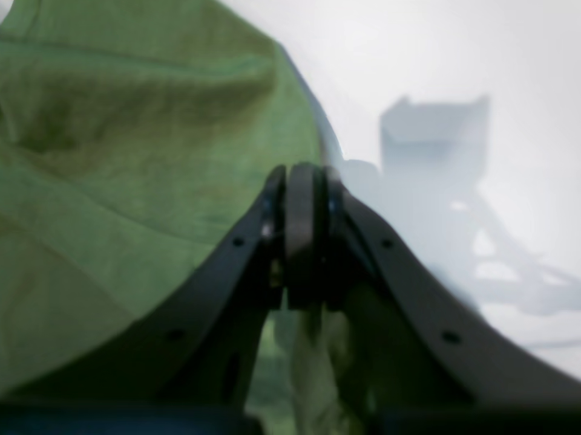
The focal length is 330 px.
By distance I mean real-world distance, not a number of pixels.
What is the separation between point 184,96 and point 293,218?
89 millimetres

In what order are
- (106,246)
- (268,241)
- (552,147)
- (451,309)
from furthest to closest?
(106,246) > (552,147) > (268,241) > (451,309)

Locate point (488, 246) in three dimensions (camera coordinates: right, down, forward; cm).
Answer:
(9.0, 1.3, 14.5)

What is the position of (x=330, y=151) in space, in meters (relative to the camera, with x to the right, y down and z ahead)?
(0.018, -0.029, 0.148)

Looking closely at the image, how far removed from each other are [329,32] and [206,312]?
119mm

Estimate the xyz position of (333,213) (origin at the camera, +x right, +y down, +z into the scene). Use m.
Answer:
(0.012, -0.001, 0.092)

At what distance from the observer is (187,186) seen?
160 mm

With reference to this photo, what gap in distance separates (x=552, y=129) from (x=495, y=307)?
0.085 metres

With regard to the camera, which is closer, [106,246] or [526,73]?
[526,73]

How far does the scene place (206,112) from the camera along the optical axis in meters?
0.146

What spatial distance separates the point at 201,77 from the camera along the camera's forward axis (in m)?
0.139

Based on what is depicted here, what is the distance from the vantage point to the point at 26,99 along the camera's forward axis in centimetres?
15.7

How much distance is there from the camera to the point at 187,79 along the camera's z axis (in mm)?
141

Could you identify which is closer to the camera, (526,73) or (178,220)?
(526,73)

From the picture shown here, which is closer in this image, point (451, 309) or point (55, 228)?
point (451, 309)

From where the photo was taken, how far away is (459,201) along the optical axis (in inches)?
5.58

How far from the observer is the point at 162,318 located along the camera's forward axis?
6.2cm

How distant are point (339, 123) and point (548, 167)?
87mm

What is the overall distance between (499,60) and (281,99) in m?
0.084

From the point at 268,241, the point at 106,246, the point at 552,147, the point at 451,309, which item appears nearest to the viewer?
the point at 451,309

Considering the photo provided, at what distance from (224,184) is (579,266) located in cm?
16.2

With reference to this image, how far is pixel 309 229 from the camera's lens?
8.7 centimetres

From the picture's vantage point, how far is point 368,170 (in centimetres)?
14.8
